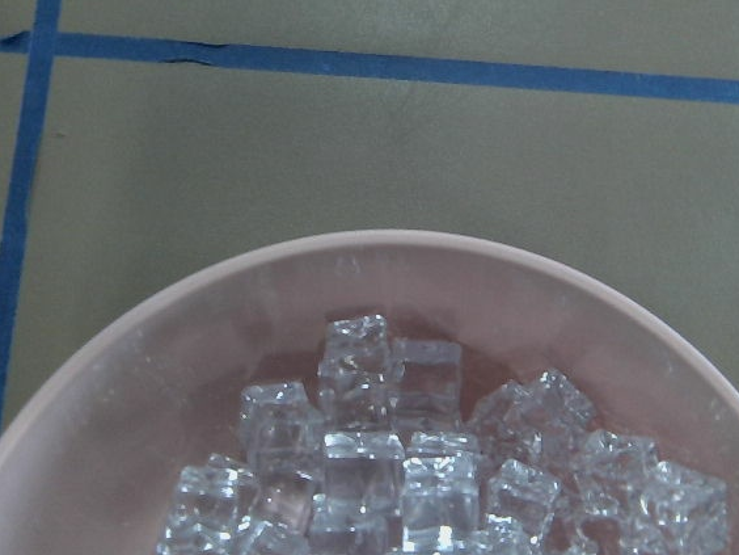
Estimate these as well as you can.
[request] Is the point at column 636, row 278 at a shallower depth than the point at column 127, row 496? (Y/N)
[reply] N.
[request] How far into the scene is the point at column 284, row 43, counting from the camera? In centimeters, please.
[reply] Approximately 24.9 cm.
[request] How far is the point at column 629, row 154 from me, looking through this camera? In centimeters, please.
[reply] Approximately 24.7 cm.
[request] Estimate the true distance between the point at column 629, row 154 and the point at column 298, row 349. In centimeters, please.
[reply] Approximately 15.8 cm.
[request] What is the distance between the camera and the point at column 7, row 113? In centimeters, please.
[reply] Approximately 24.3 cm.
[request] Say the depth of the point at column 582, row 101. In centimeters, please.
[reply] Approximately 24.9 cm.
[request] Give me the direct distance from the point at column 127, row 496 to the point at column 284, row 43. In centimeters, please.
[reply] Approximately 17.8 cm.
[request] Depth reading at the point at column 298, row 349? In centimeters, please.
[reply] Approximately 19.4 cm.
